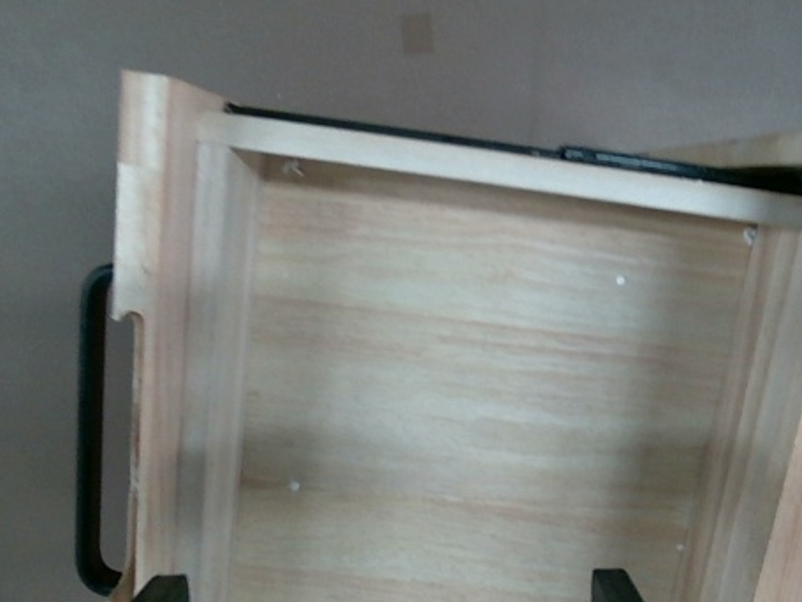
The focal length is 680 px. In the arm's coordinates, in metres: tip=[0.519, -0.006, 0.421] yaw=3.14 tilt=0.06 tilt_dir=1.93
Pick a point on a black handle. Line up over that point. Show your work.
Black handle: pixel (99, 576)
Going straight down, the gripper lands at: (404, 343)
Gap right in the picture ≈ -0.151 m
Gap up in the picture ≈ -0.100 m
Picture right, in the arm's axes = (cos(yaw), sin(yaw)) = (cos(3.14), sin(3.14)) = (-1.000, 0.002)
Picture up, in the arm's axes = (-sin(yaw), cos(yaw)) = (-0.002, -1.000)
Move = gap right × picture right + gap up × picture up = -0.151 × (-1.000, 0.002) + (-0.100) × (-0.002, -1.000) = (0.151, 0.100) m
Target = tip + move = (0.519, -0.006) + (0.151, 0.100) = (0.670, 0.094) m
Distance to move = √(0.151² + 0.100²) = 0.181 m
Lined up to begin with (within 0.02 m)? 0.181 ≥ 0.02, so no
